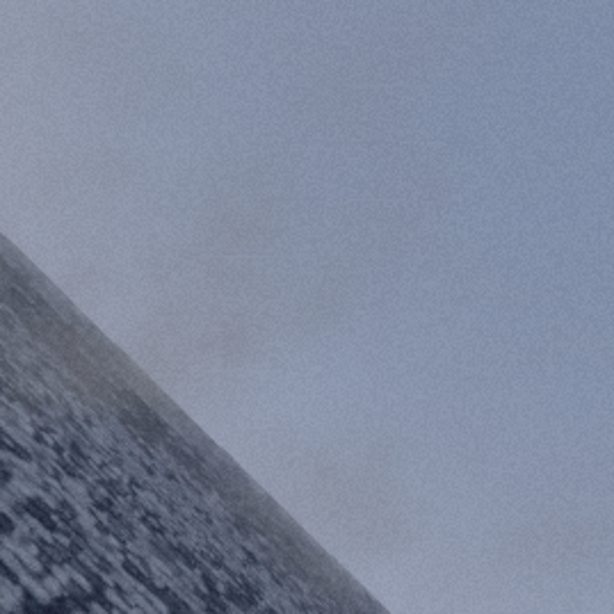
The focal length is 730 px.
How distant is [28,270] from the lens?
10.4m

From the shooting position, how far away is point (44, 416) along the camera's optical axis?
26.5 ft

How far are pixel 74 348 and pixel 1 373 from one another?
2097 mm

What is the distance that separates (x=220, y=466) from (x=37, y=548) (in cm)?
462

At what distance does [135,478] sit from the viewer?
8689 mm

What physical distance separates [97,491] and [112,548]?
2.54 ft

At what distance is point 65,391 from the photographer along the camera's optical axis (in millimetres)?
8946

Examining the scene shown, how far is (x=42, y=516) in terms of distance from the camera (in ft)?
21.9

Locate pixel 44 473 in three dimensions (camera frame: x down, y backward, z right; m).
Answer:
(1.68, -7.23, -2.67)

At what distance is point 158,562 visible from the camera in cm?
768

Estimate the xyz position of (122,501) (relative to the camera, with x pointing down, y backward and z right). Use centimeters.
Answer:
(214, -803, -208)

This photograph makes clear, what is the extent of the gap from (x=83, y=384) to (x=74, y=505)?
256cm

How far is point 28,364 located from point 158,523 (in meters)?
2.50

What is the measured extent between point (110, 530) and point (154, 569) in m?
0.60

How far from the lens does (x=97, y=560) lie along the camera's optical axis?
22.4 feet

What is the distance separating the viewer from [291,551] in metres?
10.7

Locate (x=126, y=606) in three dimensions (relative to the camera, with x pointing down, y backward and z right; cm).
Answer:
(273, -669, -168)

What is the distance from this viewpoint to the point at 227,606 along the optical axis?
813 centimetres
